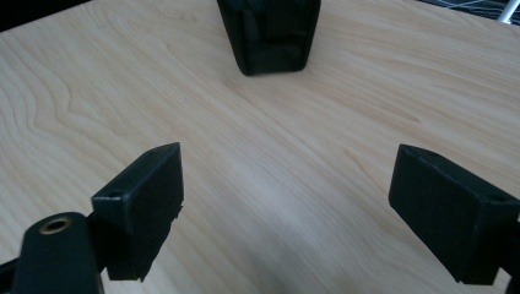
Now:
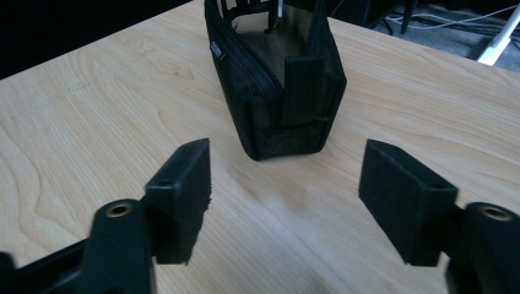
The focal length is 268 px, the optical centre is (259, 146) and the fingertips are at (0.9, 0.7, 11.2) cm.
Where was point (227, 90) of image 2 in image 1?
[224, 5]
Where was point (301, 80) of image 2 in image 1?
out of view
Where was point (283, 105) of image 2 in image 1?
[267, 15]
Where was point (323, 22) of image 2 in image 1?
out of view
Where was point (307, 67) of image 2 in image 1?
out of view
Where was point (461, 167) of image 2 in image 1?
[419, 81]
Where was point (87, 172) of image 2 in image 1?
[108, 85]
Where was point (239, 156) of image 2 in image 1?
[235, 73]
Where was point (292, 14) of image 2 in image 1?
out of view
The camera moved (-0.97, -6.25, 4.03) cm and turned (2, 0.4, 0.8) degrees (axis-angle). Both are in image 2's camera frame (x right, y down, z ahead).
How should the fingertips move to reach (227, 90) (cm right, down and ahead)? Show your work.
Same point in image 1: (224, 5)
Lens distortion: small
Without the rotation = (224, 5) rotated by (-2, -0.4, -0.8) degrees = (221, 17)
Disparity in y = 17 - 90 = -73 px
Pixels from centre = 17 - 146 = -129 px
Depth = (focal length * move down - pixels from centre * move ahead) / disparity = (268 * (-6.25) - (-129) * 4.03) / (-73) = (-1675 - (-519.87)) / (-73) = -1155.13 / (-73) = 15.8 cm
Right of the camera = (x - centre x) * depth / focal length = (227 - 259) * 15.8 / 268 = -1.9 cm
Down from the camera = (y - centre y) * depth / focal length = (90 - 146) * 15.8 / 268 = -3.3 cm
From the fingertips = (right, down, depth) - fingertips = (-1.9, -3.3, 15.8) - (0.9, 0.7, 11.2) = (-2.8, -4.0, 4.6) cm
If I closed now, would that point be between the fingertips? no
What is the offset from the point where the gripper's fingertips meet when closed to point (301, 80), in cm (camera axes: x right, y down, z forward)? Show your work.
Same point in image 1: out of view, so can't triangulate
Estimated depth ~ 13.2 cm
Right of the camera = (x - centre x) * depth / focal length = (301 - 259) * 13.2 / 268 = 2.1 cm
Down from the camera = (y - centre y) * depth / focal length = (80 - 146) * 13.2 / 268 = -3.3 cm
From the fingertips = (right, down, depth) - fingertips = (2.1, -3.3, 13.2) - (0.9, 0.7, 11.2) = (1.2, -4.0, 2.0) cm
If I closed now, would that point be between the fingertips? no
